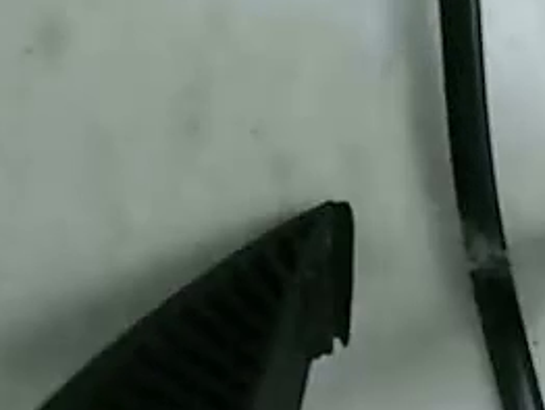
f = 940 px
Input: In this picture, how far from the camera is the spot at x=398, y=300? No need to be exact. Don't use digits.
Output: thirteen centimetres
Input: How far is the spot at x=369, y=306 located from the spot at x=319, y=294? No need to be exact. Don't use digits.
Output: one centimetre
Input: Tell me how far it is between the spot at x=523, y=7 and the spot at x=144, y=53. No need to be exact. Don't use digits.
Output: five centimetres
